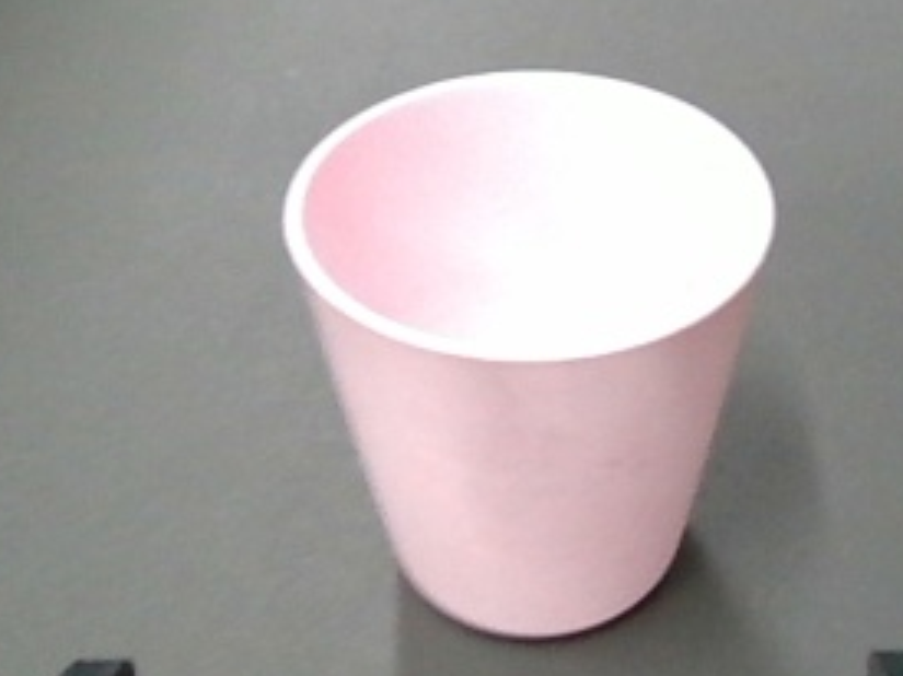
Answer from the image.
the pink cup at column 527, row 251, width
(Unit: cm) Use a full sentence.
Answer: A grasp on the pink cup at column 527, row 251 requires a jaw opening of about 6.9 centimetres.
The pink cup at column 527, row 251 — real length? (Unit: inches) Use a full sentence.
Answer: The longest visible dimension of the pink cup at column 527, row 251 is 3.8 inches.
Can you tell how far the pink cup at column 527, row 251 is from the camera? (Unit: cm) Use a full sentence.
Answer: The estimated depth of the pink cup at column 527, row 251 from the camera is 24.0 centimetres.
